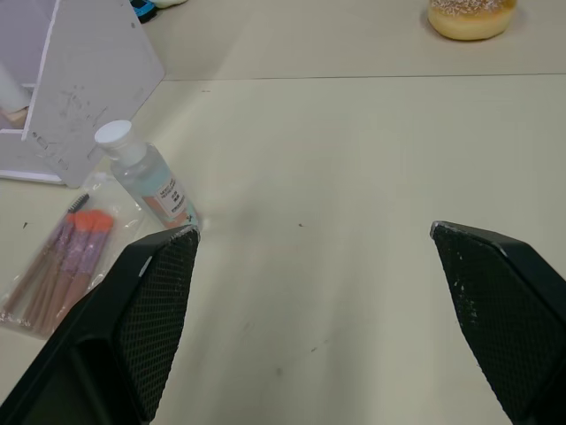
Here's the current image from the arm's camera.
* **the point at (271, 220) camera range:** 26.4cm.
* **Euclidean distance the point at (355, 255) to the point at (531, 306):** 17.0cm.
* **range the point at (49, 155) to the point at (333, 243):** 26.0cm.
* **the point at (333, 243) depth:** 24.1cm.
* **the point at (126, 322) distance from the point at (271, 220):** 20.5cm.
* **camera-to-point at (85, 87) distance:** 33.1cm.
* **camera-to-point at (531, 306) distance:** 6.3cm.
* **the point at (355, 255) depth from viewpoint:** 23.2cm.
